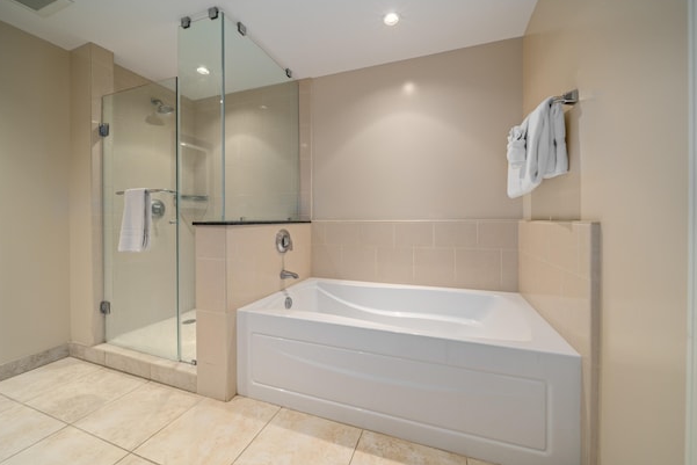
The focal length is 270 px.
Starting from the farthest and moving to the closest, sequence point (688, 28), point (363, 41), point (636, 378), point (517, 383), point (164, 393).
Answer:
point (363, 41) > point (164, 393) > point (517, 383) > point (636, 378) > point (688, 28)

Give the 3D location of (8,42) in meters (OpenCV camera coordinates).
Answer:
(-2.20, -1.24, 1.79)

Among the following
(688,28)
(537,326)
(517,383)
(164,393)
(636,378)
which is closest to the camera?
(688,28)

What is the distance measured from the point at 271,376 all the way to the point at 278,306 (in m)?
0.41

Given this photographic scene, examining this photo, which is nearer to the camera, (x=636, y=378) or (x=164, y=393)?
(x=636, y=378)

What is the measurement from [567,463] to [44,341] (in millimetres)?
3184

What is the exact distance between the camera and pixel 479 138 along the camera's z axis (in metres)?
1.93

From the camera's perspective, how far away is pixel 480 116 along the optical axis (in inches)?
75.7

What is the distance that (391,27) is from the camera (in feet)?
5.74

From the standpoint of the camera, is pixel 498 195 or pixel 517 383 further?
pixel 498 195

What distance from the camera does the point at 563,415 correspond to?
3.31 ft

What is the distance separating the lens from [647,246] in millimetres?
739

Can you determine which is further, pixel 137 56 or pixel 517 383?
pixel 137 56

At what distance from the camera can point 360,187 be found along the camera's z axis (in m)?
2.25

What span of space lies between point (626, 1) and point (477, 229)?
51.7 inches

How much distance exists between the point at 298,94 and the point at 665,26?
230 cm

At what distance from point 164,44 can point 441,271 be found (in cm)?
270

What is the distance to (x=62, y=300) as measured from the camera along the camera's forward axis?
82.2 inches

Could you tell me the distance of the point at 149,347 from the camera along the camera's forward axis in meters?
1.94

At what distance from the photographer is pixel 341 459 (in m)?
1.13

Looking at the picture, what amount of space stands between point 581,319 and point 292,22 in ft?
7.34

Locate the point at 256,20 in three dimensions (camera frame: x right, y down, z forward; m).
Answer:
(-0.58, -1.36, 1.72)

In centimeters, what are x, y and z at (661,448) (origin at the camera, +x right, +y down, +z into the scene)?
(83, 57, 69)
